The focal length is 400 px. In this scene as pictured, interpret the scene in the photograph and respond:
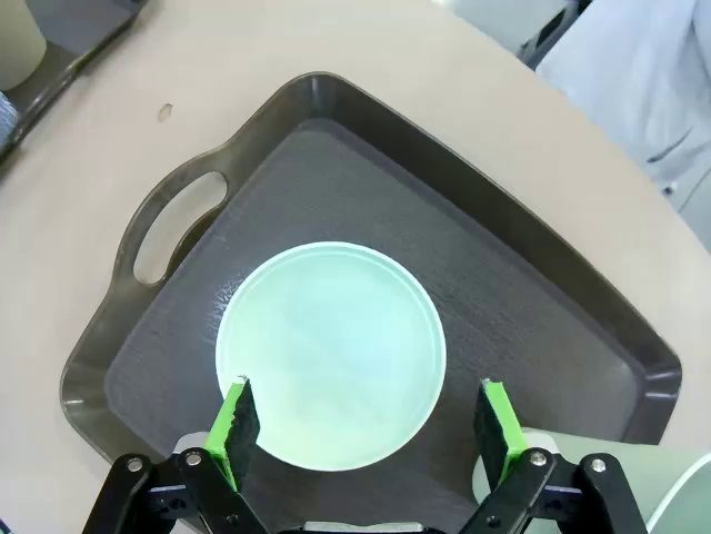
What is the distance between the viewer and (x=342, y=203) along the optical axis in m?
0.26

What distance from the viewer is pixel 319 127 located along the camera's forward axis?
0.854ft

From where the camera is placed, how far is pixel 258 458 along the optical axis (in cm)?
22.6

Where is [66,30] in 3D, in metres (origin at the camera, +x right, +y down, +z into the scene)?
(-0.277, -0.232, 0.253)

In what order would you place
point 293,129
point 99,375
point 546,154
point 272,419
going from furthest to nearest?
point 546,154, point 293,129, point 99,375, point 272,419

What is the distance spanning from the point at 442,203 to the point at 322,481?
199 millimetres

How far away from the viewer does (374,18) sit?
293 mm

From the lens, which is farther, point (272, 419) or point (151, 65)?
point (151, 65)

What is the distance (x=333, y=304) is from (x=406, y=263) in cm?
6.7

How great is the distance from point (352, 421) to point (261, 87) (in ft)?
0.77

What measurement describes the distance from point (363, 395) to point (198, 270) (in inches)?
4.98

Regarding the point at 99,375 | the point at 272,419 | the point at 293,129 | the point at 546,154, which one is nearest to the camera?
the point at 272,419

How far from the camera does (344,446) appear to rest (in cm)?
19.0

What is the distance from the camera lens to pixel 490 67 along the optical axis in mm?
300

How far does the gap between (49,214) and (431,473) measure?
1.070 ft

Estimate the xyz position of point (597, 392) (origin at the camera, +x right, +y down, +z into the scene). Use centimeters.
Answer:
(18.2, 8.8, 26.5)

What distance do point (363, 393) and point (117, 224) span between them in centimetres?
19.7

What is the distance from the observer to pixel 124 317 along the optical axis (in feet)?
0.71

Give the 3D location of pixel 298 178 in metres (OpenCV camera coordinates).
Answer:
(-0.040, -0.064, 0.255)

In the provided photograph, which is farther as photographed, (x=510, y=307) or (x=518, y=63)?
(x=518, y=63)

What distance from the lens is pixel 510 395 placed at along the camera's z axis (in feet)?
0.84

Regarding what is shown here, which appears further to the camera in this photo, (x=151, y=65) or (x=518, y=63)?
(x=518, y=63)

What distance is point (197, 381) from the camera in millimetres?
227
